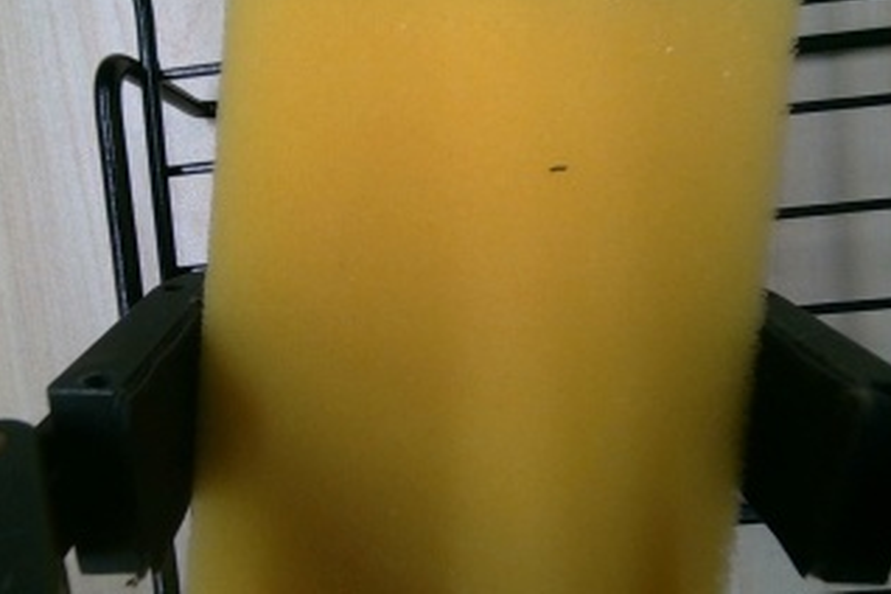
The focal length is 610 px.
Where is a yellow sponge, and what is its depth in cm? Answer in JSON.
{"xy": [500, 127], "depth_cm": 7.1}
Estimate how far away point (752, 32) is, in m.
0.072
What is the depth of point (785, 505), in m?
0.069
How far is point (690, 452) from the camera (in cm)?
6.4
